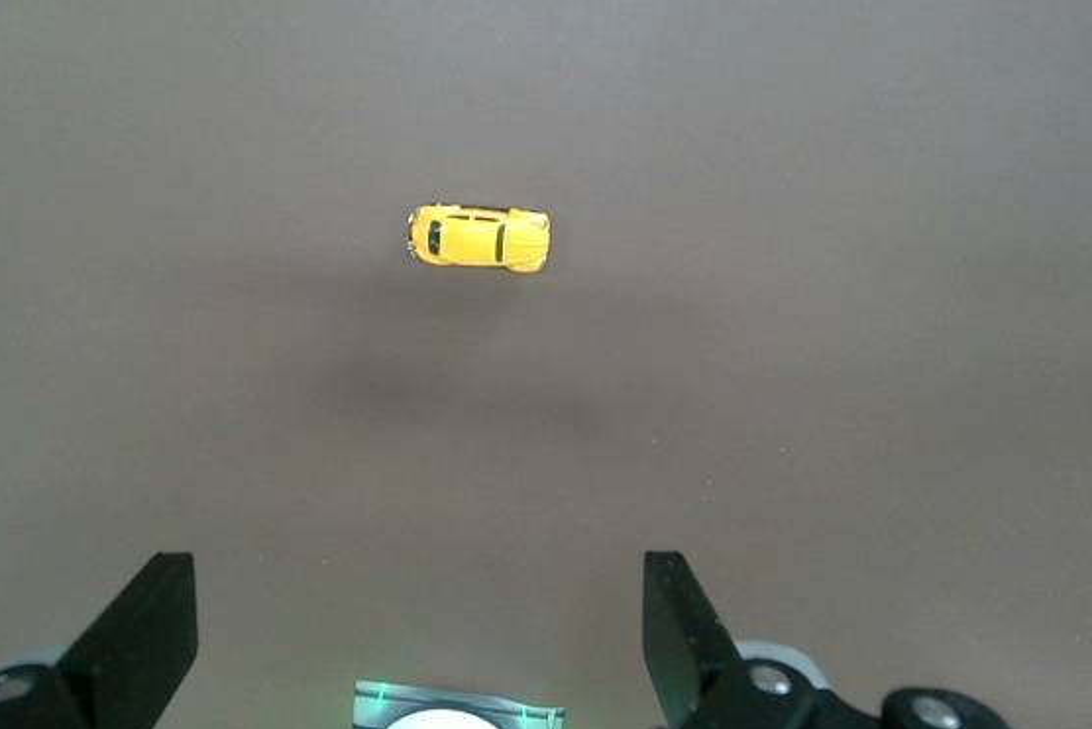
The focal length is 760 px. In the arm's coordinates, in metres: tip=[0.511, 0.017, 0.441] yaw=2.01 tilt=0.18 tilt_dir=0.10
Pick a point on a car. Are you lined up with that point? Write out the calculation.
Car: at (480, 238)
Going straight down, the gripper lands at: (489, 213)
Error right in the image ≈ -0.007 m
Error up in the image ≈ -0.017 m
Image right, in the arm's axes = (cos(yaw), sin(yaw)) = (cos(2.01), sin(2.01)) = (-0.425, 0.905)
Image up, in the arm's axes = (-sin(yaw), cos(yaw)) = (-0.905, -0.425)
Move = error right × image right + error up × image up = -0.007 × (-0.425, 0.905) + (-0.017) × (-0.905, -0.425) = (0.018, 0.001) m
Goal = tip + move = (0.511, 0.017) + (0.018, 0.001) = (0.529, 0.018) m
Length of the move = √(0.018² + 0.001²) = 0.018 m
Lined up (within 0.02 m)? 0.018 < 0.02, so yes
